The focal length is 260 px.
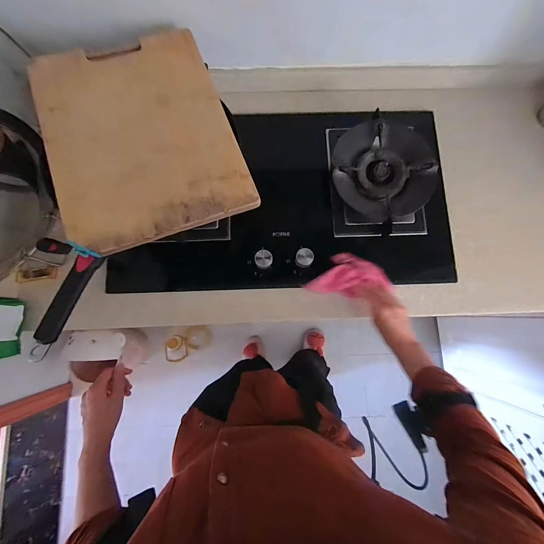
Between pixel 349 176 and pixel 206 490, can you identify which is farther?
pixel 349 176

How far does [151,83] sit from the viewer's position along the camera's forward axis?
1.604ft

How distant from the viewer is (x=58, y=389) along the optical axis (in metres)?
1.19

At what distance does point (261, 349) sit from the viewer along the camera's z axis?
131.5 cm

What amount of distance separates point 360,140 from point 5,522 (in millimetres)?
1989

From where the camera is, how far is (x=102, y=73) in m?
0.48

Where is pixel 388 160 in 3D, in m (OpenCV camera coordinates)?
(0.264, -0.252, 0.590)

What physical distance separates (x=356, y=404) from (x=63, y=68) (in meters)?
1.55

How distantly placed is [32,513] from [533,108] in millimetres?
2362

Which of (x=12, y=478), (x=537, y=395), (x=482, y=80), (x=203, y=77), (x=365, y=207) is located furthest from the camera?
(x=12, y=478)

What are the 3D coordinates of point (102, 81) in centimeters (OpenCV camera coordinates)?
(-31.5, -35.5, 48.4)

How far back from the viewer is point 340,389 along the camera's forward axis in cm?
137.0

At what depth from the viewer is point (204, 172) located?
44.2 cm

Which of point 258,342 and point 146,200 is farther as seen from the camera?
point 258,342

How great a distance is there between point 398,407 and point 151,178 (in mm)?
573

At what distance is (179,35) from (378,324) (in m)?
0.69

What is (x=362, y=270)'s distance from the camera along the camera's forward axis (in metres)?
0.56

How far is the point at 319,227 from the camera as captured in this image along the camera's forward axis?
0.61 meters

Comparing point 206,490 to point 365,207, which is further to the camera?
point 365,207

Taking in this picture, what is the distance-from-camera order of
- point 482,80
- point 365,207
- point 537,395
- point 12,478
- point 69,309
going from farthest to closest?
point 12,478
point 537,395
point 482,80
point 365,207
point 69,309

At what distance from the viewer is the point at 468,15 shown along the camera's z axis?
595 mm

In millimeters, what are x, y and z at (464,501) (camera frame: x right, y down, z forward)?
(177, 210, 239)

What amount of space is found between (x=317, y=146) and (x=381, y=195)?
195 mm
